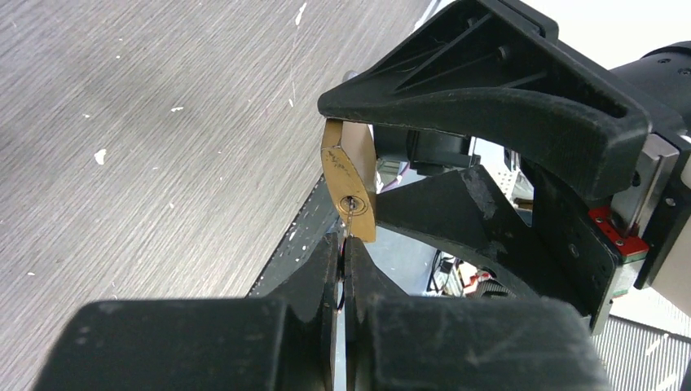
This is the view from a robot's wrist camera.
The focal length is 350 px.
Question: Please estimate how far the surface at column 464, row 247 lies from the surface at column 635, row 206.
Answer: 78 mm

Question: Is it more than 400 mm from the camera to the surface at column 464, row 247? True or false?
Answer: false

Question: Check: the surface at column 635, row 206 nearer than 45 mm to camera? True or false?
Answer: false

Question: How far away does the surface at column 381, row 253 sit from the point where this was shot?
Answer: 590 mm

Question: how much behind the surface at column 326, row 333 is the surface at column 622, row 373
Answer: 2947 mm

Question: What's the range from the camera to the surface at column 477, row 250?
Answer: 168 mm

